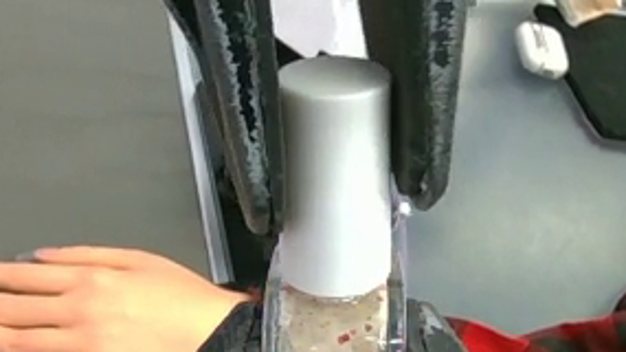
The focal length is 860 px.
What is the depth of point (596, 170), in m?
0.738
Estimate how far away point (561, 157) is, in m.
0.733
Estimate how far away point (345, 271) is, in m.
0.117
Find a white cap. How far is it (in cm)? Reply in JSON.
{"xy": [334, 100], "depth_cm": 10.5}
